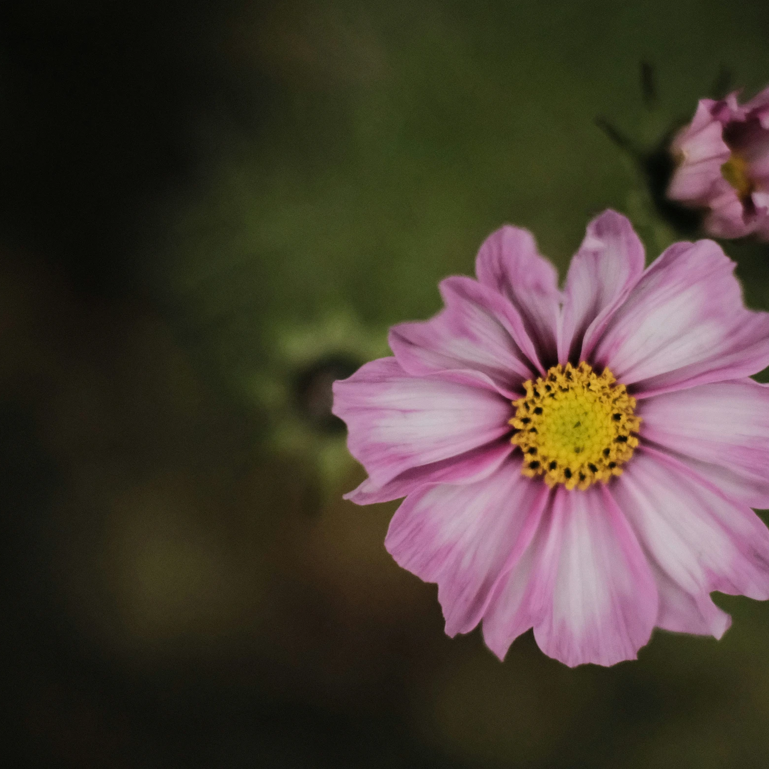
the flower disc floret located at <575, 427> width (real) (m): 0.02
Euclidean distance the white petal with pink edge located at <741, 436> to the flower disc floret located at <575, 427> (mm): 22
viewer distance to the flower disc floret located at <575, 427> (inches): 6
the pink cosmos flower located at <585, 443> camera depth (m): 0.14
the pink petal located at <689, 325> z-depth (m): 0.13
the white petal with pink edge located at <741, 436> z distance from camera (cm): 14
